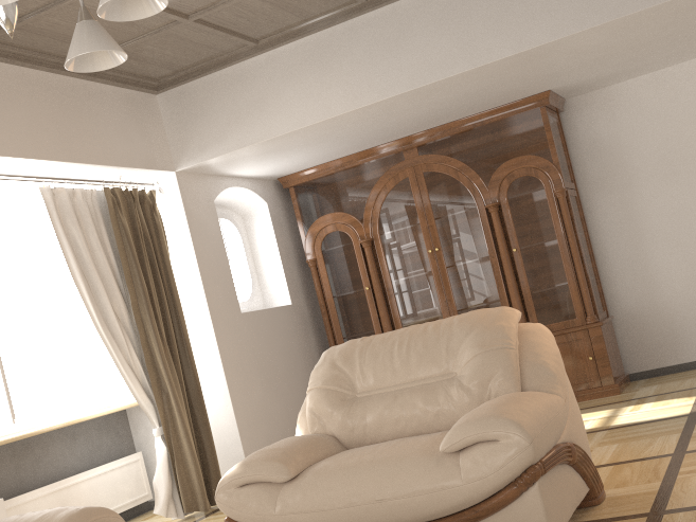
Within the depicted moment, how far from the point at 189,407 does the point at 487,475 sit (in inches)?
140

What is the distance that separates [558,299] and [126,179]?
3.25 meters

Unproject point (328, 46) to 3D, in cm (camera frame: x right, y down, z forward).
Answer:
(-12, -138, 613)

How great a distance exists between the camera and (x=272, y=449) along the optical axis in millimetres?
3701

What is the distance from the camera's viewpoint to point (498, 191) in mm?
7170

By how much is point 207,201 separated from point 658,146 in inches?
136

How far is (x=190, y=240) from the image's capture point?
6.63 m

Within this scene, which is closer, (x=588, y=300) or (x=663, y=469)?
(x=663, y=469)

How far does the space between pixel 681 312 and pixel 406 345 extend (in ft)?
13.0

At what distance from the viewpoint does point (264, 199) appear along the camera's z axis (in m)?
7.72

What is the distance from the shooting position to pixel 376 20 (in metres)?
5.99

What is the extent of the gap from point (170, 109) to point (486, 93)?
2.20m

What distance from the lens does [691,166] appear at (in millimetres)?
7126

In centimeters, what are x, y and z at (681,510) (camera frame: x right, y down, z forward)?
(124, 93, 341)

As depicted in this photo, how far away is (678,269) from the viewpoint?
7184 mm

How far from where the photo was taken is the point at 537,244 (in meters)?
7.07

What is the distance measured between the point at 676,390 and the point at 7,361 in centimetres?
449

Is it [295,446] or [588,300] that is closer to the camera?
[295,446]

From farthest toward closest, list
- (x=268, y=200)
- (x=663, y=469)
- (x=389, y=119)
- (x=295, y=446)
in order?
1. (x=268, y=200)
2. (x=389, y=119)
3. (x=663, y=469)
4. (x=295, y=446)

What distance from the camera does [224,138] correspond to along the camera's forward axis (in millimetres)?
6483

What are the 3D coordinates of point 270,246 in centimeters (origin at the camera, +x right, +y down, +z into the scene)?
(-63, -12, 775)

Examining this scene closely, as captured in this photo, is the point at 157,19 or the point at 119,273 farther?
the point at 119,273

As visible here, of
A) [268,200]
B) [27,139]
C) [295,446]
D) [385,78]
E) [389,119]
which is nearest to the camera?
[295,446]
